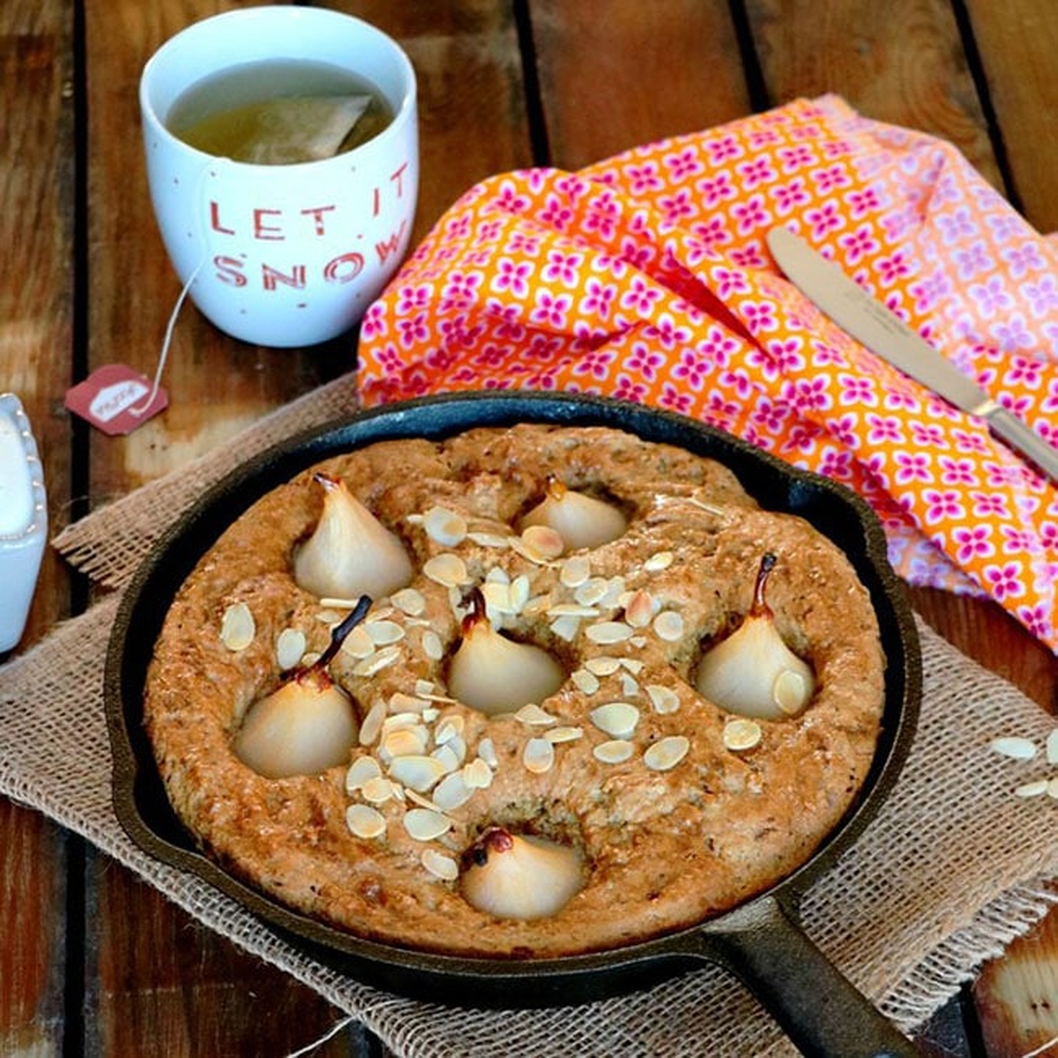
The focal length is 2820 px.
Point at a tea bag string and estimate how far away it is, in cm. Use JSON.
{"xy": [181, 295], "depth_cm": 95.6}
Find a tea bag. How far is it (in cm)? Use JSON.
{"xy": [298, 129], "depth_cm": 93.5}
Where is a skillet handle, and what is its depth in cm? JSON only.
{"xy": [801, 985], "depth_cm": 72.0}
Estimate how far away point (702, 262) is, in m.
0.94
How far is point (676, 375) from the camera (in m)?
0.93
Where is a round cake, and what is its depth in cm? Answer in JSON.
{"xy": [516, 692], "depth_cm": 79.2}
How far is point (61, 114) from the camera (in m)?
1.05
